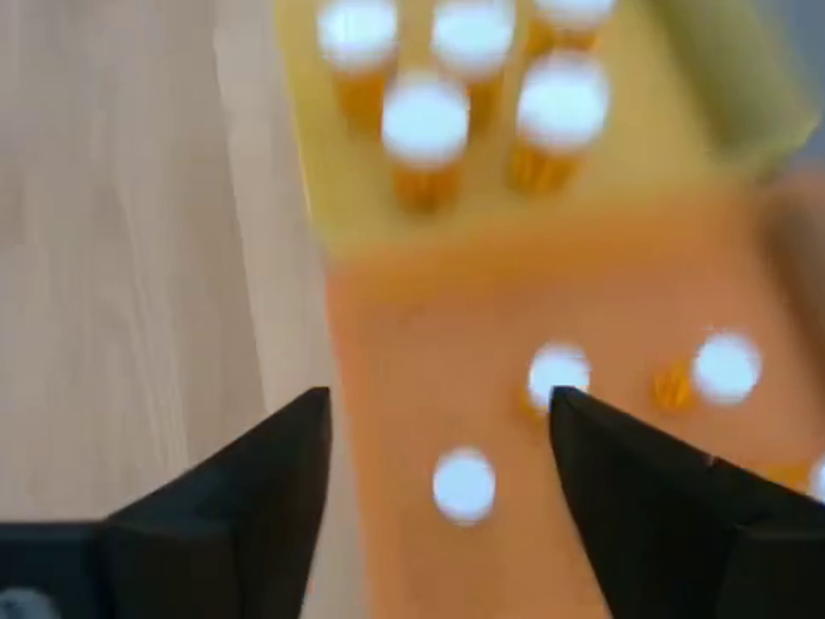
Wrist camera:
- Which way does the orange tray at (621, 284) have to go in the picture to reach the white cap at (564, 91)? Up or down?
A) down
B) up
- B) up
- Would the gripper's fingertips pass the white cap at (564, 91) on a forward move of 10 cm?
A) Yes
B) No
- B) No
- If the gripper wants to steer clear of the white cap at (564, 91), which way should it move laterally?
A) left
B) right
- A) left
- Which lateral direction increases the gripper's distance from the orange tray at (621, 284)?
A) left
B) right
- A) left
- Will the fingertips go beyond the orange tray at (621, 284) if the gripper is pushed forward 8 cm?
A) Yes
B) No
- B) No
